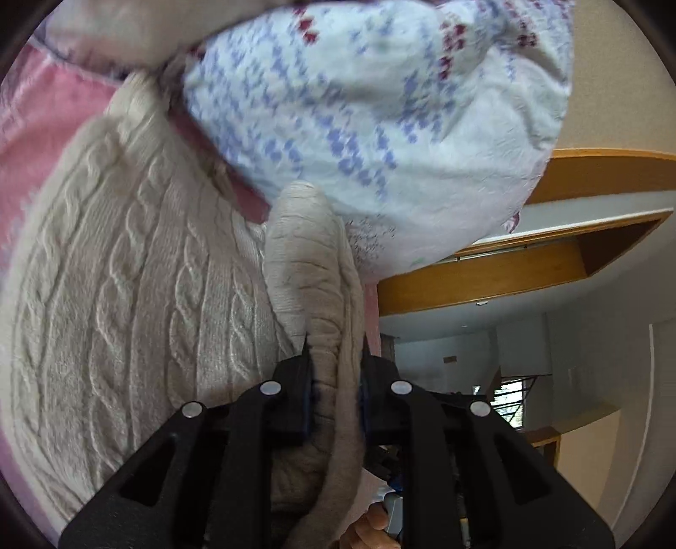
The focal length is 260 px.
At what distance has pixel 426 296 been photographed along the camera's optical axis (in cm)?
169.3

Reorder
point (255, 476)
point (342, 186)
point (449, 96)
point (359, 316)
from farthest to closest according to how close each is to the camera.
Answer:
1. point (342, 186)
2. point (449, 96)
3. point (359, 316)
4. point (255, 476)

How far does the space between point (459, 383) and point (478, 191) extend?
525.8 centimetres

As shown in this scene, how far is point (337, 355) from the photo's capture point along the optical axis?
107 millimetres

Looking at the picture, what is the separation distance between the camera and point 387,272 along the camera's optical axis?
0.345 metres

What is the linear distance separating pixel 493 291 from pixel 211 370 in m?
1.801

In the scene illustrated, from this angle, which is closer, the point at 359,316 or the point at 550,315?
the point at 359,316

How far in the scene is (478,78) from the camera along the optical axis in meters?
0.141

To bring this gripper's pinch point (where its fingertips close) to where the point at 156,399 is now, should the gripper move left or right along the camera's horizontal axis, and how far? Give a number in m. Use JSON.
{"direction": "left", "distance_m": 0.057}

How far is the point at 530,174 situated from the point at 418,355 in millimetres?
5103

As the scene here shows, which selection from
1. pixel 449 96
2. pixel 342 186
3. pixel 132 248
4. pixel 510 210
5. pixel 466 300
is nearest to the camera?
pixel 132 248

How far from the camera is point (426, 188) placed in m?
0.218

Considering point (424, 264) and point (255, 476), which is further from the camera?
point (424, 264)

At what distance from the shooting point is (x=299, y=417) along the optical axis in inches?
2.78

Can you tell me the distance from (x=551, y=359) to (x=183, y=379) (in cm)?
587.3

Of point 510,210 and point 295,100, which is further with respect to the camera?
point 510,210

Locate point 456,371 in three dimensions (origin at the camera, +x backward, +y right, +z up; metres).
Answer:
(-4.491, 2.374, -1.888)

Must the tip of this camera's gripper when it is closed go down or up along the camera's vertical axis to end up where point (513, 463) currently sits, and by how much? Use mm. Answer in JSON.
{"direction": "down", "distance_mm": 17}

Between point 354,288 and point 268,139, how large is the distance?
0.116 m

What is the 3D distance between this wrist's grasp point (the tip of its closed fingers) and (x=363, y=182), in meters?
0.132

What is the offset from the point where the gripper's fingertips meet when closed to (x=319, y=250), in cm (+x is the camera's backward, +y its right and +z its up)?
(0.0, -0.9, 4.8)

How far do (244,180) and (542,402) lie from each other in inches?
239.19

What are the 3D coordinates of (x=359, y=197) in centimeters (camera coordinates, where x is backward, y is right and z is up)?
(-21.4, 1.9, 6.7)

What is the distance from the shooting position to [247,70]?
4.33 inches

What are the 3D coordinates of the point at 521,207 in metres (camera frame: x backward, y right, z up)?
(-0.343, 0.308, 0.114)

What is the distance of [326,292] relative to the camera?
0.121 meters

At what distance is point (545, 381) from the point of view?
3.661 metres
